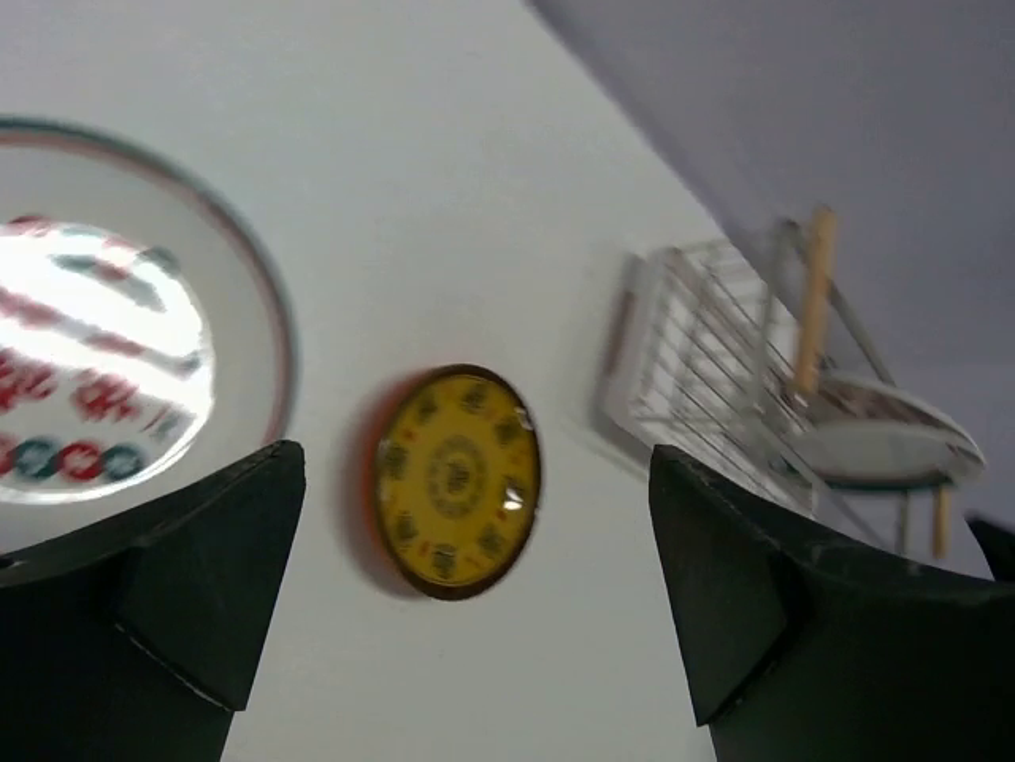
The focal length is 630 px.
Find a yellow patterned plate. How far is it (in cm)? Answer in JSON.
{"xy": [455, 467], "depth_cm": 41.5}
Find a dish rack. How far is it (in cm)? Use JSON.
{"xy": [700, 372], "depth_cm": 64.3}
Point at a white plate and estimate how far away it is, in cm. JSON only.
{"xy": [146, 345], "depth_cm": 30.0}
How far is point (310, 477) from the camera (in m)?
0.359
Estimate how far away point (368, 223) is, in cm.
39.2
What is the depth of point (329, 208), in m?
0.373
